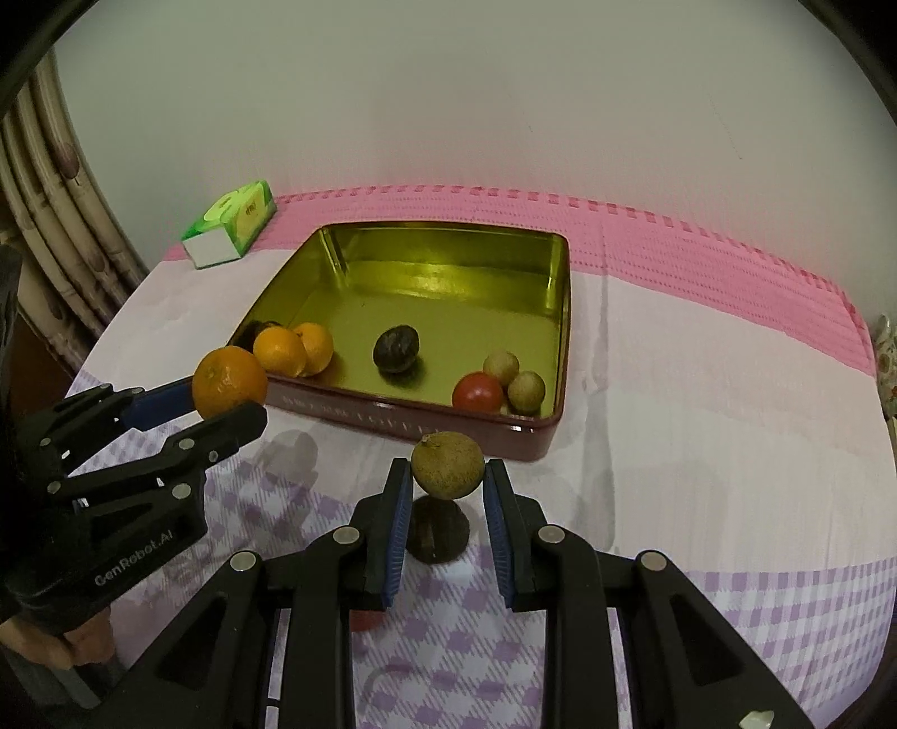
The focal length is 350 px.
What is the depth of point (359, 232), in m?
0.307
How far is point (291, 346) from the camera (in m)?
0.208
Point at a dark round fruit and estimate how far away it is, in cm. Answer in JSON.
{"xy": [397, 347], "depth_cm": 23.7}
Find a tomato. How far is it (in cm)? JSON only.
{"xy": [477, 391], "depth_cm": 20.9}
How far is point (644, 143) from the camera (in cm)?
28.7
